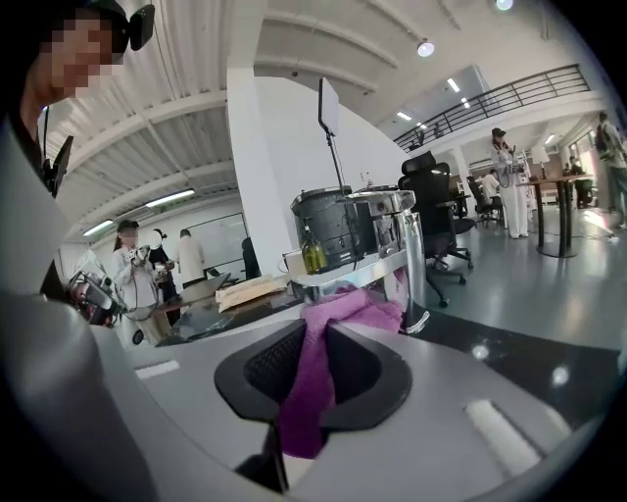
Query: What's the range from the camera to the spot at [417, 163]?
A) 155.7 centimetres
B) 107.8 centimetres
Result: B)
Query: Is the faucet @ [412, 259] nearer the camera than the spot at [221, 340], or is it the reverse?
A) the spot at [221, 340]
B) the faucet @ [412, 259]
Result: A)
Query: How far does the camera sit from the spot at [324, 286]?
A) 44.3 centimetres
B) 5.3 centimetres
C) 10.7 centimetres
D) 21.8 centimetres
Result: C)
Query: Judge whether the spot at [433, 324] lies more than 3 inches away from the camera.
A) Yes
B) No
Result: A)
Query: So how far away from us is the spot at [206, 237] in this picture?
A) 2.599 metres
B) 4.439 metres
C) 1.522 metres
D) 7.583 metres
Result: A)
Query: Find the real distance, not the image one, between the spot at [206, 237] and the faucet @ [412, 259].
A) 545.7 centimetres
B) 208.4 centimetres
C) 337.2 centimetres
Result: C)
